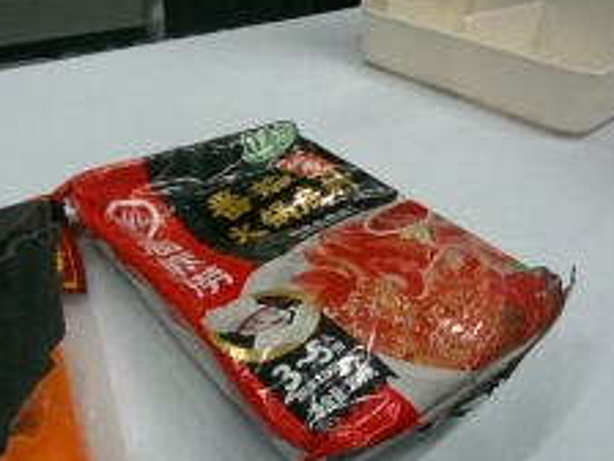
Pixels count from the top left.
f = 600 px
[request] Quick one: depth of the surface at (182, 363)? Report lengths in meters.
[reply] 0.233
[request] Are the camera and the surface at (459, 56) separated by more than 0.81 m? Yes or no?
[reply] no
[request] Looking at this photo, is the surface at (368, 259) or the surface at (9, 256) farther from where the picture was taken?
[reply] surface at (368, 259)
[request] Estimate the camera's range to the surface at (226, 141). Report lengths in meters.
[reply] 0.329
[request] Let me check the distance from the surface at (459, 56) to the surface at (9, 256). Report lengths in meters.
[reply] 0.441
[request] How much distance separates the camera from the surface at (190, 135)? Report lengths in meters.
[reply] 0.396
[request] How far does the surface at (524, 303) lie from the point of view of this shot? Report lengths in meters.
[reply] 0.222
